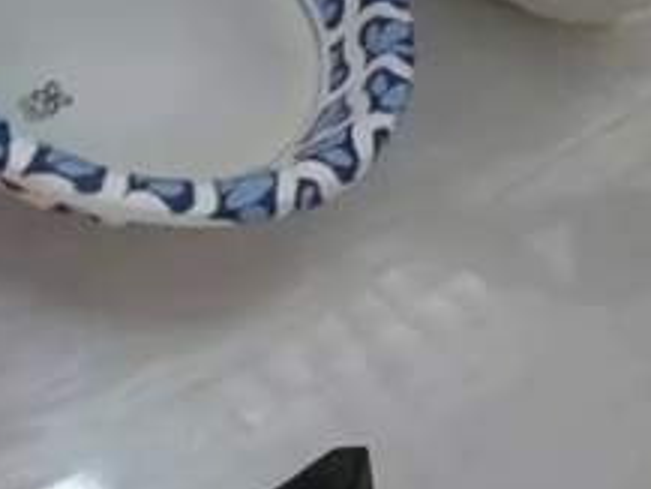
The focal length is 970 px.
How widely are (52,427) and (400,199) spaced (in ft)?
0.531

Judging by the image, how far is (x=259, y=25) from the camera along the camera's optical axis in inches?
15.72

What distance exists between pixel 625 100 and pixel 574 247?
0.311ft

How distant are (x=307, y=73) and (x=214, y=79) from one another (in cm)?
3.5

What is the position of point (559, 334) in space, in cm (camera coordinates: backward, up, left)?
(-39.3, -3.7, -9.7)

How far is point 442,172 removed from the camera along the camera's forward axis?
1.365ft

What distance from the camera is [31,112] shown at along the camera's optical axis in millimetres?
360

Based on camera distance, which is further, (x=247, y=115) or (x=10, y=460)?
(x=247, y=115)

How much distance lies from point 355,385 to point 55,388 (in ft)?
0.338

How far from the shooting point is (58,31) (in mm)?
378

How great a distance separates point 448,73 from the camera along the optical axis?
0.442 m

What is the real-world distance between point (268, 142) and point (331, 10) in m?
0.062

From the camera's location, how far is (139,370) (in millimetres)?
345

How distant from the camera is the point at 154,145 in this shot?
0.368 metres

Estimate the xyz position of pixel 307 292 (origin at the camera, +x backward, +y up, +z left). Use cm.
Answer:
(-37.4, -1.9, 0.5)

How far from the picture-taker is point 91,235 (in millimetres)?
365

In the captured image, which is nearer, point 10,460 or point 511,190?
point 10,460

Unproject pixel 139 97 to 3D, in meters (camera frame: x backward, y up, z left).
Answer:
(-0.374, 0.053, 0.066)

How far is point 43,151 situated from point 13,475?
10.2 centimetres

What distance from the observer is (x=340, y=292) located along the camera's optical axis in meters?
0.377
